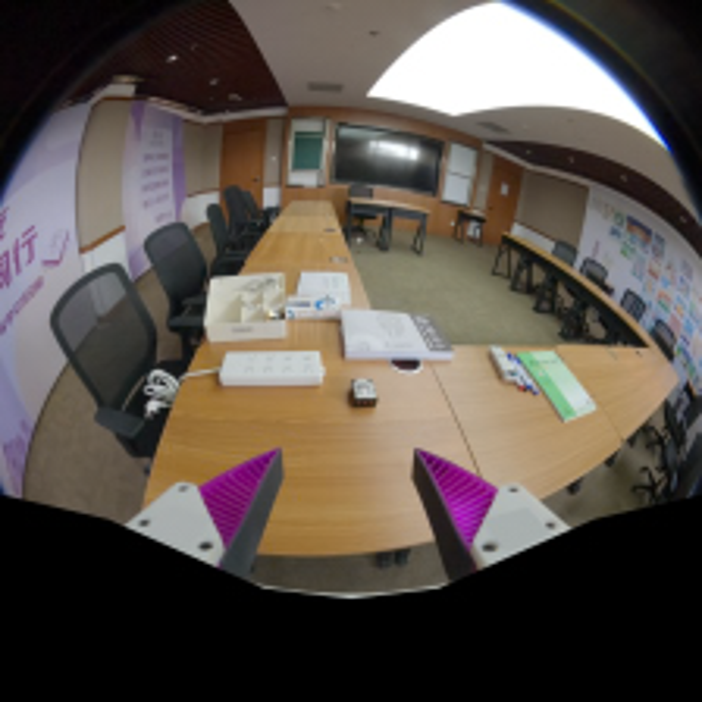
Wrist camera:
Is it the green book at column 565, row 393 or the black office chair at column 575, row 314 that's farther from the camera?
The black office chair
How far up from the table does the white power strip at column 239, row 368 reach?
29 millimeters
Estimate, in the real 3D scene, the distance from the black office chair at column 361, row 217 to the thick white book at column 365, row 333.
4049 millimeters
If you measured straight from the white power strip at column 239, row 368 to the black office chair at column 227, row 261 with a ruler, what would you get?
1268 millimeters
